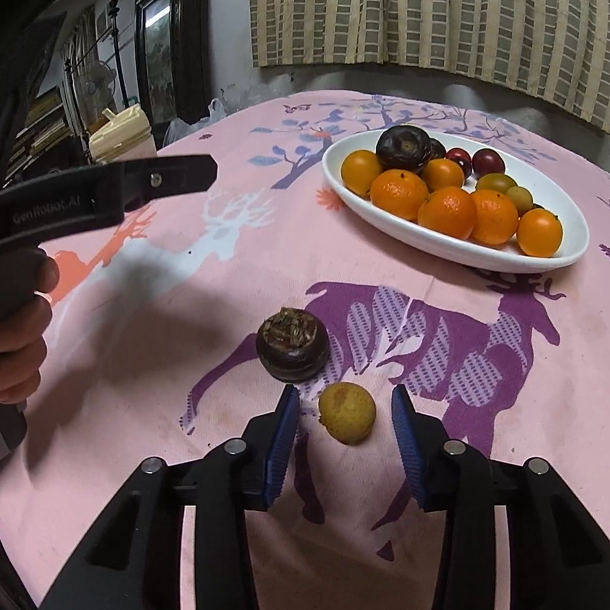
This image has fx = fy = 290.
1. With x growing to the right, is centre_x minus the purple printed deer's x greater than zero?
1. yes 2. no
2
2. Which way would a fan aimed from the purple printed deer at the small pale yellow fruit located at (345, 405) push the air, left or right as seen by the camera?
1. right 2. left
2
